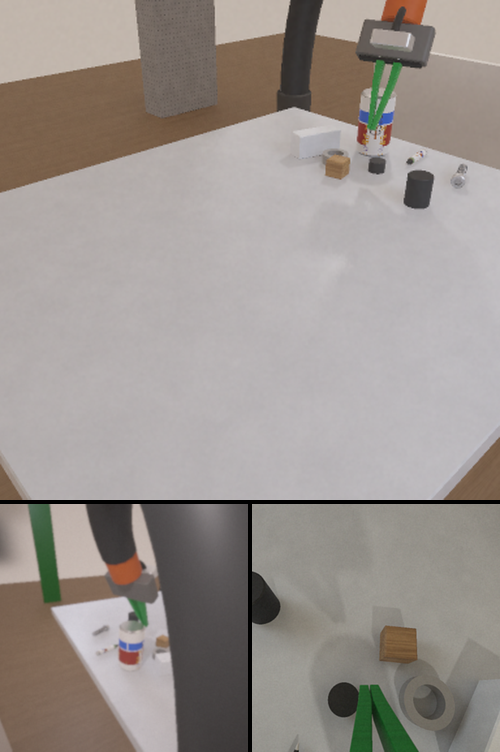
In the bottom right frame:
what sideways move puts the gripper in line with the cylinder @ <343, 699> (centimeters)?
left: 1.9 centimeters
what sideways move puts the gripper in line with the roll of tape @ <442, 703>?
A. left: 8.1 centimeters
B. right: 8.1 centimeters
B.
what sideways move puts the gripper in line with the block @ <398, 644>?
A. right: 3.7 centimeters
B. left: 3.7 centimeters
A.
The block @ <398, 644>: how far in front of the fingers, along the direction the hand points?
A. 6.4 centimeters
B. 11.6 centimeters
A.
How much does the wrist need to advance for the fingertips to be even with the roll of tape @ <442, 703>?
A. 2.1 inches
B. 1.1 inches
A.
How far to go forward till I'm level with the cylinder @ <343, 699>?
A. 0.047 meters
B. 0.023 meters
A.
